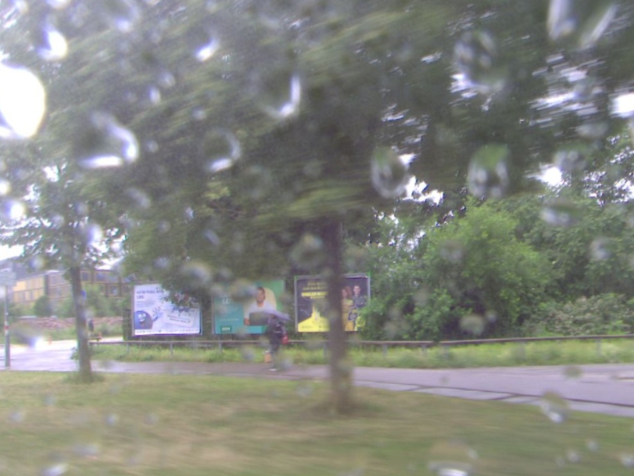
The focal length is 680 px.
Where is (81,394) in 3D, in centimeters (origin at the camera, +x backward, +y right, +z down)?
(-1478, -483, 315)

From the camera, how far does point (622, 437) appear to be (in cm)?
798

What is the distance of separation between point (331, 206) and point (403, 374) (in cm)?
1153

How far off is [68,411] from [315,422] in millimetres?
4365

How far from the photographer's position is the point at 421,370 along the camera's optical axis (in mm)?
18177

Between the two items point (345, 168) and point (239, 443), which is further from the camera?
point (239, 443)

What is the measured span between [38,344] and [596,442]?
174 feet

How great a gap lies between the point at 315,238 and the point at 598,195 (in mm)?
31073

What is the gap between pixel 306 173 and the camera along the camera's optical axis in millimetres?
7328

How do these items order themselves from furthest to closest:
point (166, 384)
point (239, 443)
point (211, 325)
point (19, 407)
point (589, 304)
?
point (211, 325) > point (589, 304) > point (166, 384) > point (19, 407) > point (239, 443)

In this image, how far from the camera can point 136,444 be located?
27.6 feet

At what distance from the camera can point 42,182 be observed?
15143mm

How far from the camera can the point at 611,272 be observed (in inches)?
1210

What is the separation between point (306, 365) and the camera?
838 inches

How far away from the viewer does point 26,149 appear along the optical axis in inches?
612

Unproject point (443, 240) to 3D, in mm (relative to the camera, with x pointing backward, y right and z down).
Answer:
(-28675, 5401, 100)

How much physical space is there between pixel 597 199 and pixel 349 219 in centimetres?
3132

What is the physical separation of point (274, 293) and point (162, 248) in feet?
76.1

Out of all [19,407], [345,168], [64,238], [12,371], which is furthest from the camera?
[12,371]

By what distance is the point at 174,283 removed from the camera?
34179 mm

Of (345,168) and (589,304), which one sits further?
(589,304)

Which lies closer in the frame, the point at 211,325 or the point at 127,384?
the point at 127,384

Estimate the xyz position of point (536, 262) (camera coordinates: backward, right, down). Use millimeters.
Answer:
(-29724, 9901, 1002)
